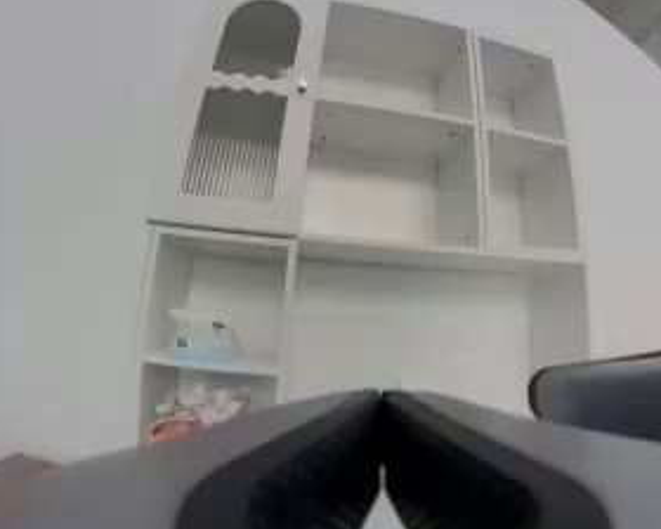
Along the camera's viewing axis, the tissue pack located at (201, 343) is 67.6 cm out.
By my estimate, the spot at pixel (442, 265) is 90.6 cm from the camera.
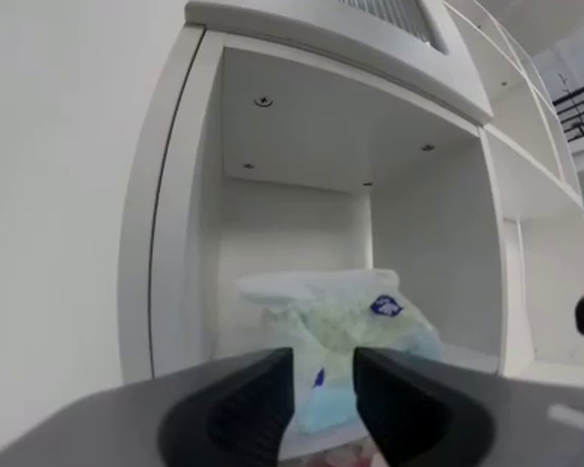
Along the camera's viewing axis, the spot at pixel (494, 193) is 17.6 cm out.
By my estimate, the spot at pixel (492, 92) is 43.0 cm from the camera.
